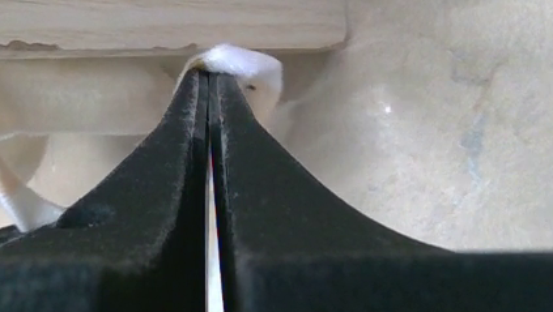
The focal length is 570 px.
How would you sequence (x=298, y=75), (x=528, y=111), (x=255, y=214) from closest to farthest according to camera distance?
(x=255, y=214) → (x=528, y=111) → (x=298, y=75)

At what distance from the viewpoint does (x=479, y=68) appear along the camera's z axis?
0.618 ft

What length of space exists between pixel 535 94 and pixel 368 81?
53mm

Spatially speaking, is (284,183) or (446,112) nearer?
(284,183)

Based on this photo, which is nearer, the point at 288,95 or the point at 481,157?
the point at 481,157

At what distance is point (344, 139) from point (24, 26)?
141mm

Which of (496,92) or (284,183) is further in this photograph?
(496,92)

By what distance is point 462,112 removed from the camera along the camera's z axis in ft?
0.632

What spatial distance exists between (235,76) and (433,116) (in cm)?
7.9

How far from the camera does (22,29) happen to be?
90mm

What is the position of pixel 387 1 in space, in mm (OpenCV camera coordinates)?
(38, -54, 199)

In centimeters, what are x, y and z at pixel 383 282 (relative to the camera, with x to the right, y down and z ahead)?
(0.6, 0.7, 3.4)

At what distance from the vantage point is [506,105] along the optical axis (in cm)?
18.6

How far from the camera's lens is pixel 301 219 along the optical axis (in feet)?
0.226

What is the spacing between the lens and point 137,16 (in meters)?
0.112

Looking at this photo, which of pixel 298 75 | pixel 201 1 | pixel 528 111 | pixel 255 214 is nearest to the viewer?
pixel 255 214

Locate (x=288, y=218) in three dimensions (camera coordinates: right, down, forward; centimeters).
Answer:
(0.1, 0.7, 6.8)

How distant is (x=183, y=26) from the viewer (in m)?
0.124

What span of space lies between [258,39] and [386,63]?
0.219 ft

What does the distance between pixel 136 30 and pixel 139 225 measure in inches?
2.24

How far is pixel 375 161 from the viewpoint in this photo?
0.208 meters

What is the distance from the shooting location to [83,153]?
28.2 cm

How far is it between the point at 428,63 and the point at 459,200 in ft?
0.152
